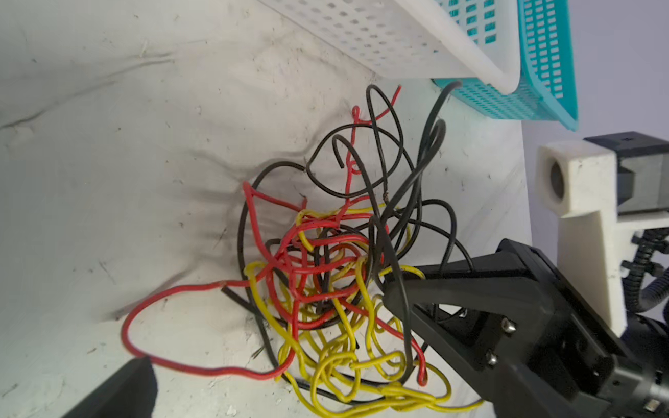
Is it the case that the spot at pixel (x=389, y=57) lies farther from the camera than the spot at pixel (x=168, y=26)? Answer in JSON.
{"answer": true}

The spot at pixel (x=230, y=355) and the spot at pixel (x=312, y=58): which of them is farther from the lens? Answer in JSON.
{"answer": "spot at pixel (x=312, y=58)"}

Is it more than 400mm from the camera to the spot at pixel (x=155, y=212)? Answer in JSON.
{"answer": false}

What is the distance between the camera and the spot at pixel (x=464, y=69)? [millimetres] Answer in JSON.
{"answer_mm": 251}

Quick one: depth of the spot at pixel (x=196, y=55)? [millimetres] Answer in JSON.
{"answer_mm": 185}

